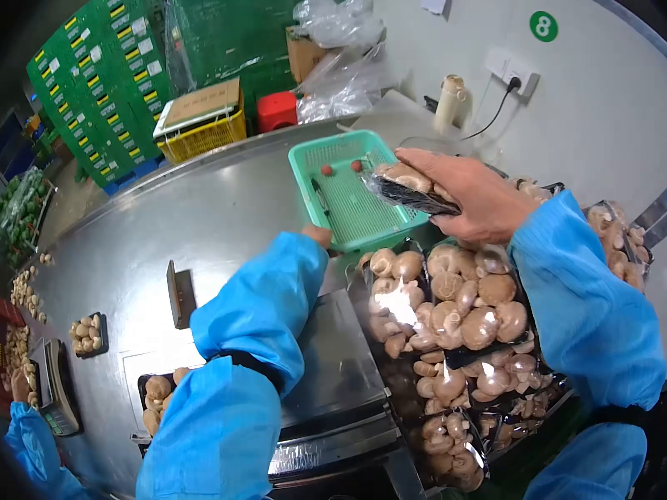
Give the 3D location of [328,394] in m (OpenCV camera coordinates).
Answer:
(-0.011, 0.234, 0.368)

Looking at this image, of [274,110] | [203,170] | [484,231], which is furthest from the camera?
[274,110]

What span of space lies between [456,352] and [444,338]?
3.8 centimetres

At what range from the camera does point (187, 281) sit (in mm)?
583

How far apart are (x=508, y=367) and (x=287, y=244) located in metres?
0.379

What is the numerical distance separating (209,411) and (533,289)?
1.005 feet

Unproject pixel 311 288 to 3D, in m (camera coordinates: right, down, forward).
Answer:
(-0.031, 0.054, 0.360)

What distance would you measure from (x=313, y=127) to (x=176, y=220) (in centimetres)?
53.3

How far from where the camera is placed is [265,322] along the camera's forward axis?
0.241m

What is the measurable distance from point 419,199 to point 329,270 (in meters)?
0.397

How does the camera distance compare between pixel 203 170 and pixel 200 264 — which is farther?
pixel 203 170

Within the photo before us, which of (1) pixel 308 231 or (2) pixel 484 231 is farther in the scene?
(1) pixel 308 231

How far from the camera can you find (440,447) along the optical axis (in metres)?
0.283

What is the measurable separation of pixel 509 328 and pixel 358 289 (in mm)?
329

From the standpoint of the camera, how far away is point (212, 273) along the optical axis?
61.8 cm

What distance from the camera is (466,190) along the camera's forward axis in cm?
20.4

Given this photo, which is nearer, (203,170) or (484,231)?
(484,231)

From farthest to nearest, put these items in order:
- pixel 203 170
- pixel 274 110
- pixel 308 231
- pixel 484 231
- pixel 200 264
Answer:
pixel 274 110
pixel 203 170
pixel 200 264
pixel 308 231
pixel 484 231

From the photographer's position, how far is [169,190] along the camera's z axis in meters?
0.668

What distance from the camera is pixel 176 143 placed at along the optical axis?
1228mm

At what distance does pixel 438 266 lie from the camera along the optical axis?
0.349m

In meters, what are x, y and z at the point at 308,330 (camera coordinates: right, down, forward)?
(-0.046, 0.142, 0.435)

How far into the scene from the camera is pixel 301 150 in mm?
669
